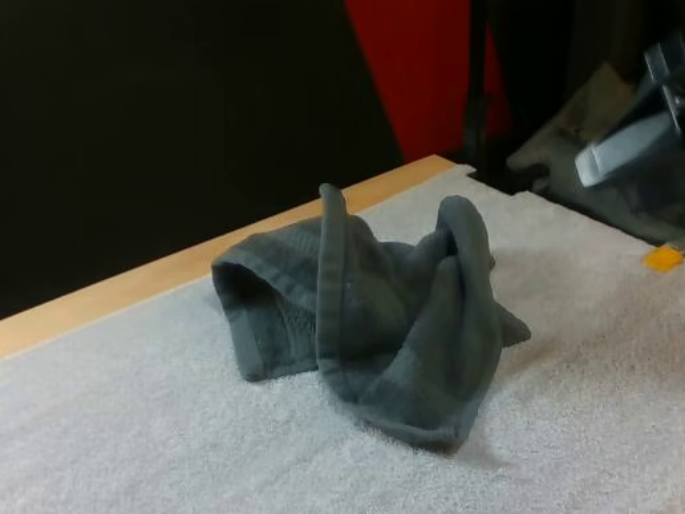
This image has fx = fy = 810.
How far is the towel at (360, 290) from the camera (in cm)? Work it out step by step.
Physical size ≈ 21.7 cm
Edges: (240, 243), (502, 346)
Size in the image = √((502 - 240)² + (346 - 243)²) = 282 px
Distance from the camera = focal length · physical size / size in the image = 810 · 21.7 / 282 = 62.3 cm
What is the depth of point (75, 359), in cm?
59.8
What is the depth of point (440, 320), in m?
0.570
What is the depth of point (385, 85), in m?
1.451
